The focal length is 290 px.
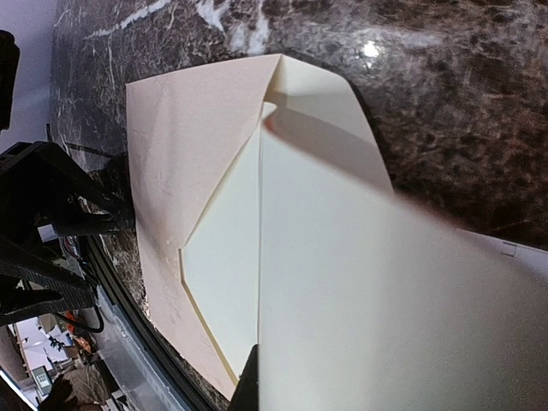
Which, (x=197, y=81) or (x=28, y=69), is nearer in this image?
(x=197, y=81)

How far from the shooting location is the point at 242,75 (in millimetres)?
80

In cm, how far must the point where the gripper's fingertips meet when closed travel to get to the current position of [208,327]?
4.2

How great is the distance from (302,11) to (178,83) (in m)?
0.059

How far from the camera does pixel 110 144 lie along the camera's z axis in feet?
0.571

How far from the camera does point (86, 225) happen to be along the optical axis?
0.536 feet

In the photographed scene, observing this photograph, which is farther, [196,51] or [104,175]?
[104,175]

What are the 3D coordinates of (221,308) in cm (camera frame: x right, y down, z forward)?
(-1.8, 4.1, 11.3)

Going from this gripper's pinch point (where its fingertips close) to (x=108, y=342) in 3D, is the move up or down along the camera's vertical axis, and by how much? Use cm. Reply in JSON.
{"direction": "down", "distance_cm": 17.1}

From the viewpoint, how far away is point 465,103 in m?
0.044

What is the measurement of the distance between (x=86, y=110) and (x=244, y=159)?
20.0cm

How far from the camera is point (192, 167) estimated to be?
10.6 cm

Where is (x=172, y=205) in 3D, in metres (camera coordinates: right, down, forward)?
(-0.040, 0.000, 0.123)

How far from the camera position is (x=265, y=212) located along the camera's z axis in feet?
0.273

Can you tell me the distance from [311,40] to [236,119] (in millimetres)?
33

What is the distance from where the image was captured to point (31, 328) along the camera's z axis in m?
2.546

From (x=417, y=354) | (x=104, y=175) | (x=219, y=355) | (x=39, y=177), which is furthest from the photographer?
(x=104, y=175)

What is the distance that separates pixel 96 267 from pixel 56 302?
0.687 ft

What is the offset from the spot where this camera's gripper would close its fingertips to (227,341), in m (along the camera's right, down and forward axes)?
(-0.017, 0.006, 0.023)

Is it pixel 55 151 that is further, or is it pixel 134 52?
pixel 55 151

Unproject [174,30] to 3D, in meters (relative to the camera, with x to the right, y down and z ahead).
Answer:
(-0.037, -0.071, 0.100)

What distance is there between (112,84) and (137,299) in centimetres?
15.4

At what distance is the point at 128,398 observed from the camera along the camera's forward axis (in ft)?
1.618

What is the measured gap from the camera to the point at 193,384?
171mm

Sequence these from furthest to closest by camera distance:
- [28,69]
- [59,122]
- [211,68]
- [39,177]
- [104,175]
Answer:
[28,69]
[59,122]
[104,175]
[39,177]
[211,68]

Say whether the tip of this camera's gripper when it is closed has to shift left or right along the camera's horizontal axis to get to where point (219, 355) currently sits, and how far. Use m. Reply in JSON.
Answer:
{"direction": "left", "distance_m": 0.022}

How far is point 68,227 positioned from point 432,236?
0.199 meters
